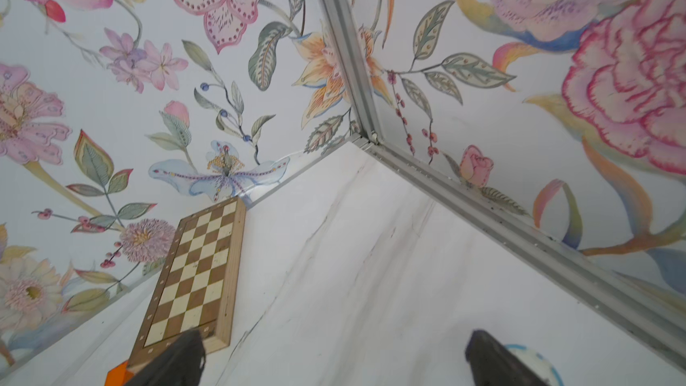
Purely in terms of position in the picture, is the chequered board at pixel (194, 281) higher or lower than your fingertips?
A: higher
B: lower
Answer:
A
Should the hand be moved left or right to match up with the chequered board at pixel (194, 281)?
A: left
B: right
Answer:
A
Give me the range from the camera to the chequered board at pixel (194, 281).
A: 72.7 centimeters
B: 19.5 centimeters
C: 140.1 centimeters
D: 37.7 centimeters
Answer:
D
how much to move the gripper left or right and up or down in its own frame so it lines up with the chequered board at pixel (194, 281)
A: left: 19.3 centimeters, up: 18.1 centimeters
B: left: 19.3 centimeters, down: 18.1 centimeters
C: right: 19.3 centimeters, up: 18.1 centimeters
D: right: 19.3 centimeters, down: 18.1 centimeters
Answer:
B
